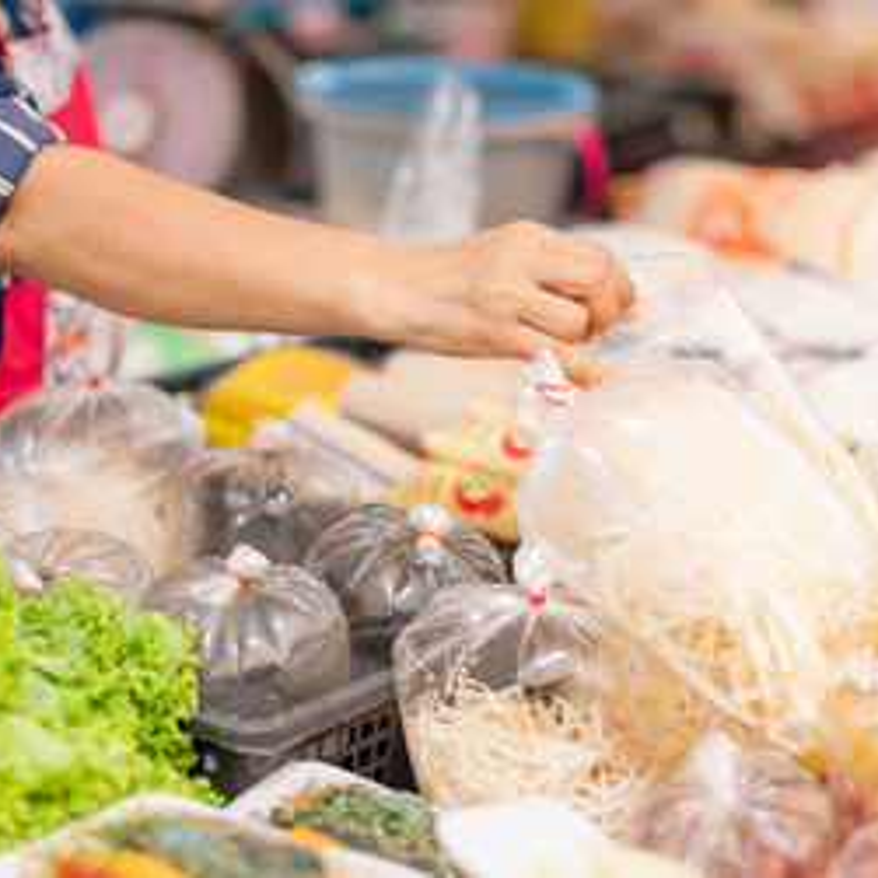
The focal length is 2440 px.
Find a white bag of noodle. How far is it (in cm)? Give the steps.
Location: (515, 701)
Edge pixels: (425, 606), (624, 827)
Size in the image = √((624 − 425)² + (827 − 606)²) = 297 px
Real size ≈ 18.4 cm
Distance = focal length × real size / size in the image = 2440 × 18.4 / 297 = 151.2 cm
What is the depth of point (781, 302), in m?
2.346
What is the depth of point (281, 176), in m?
3.495
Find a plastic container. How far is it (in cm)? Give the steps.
Location: (393, 113)
Edge pixels: (313, 127), (589, 127)
Size in the image = 589 − 313 = 276 px
Real size ≈ 32.4 cm
Distance = focal length × real size / size in the image = 2440 × 32.4 / 276 = 286.4 cm
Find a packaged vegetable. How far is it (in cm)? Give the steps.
Location: (708, 547)
Edge pixels: (575, 397), (830, 676)
Size in the image = √((830 − 575)² + (676 − 397)²) = 378 px
Real size ≈ 22.7 cm
Distance = focal length × real size / size in the image = 2440 × 22.7 / 378 = 146.5 cm
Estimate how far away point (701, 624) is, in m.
1.434
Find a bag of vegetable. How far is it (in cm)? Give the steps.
Location: (257, 634)
Edge pixels: (162, 578), (344, 683)
Size in the image = √((344 − 162)² + (683 − 578)²) = 210 px
Real size ≈ 13.4 cm
Distance = focal length × real size / size in the image = 2440 × 13.4 / 210 = 155.7 cm
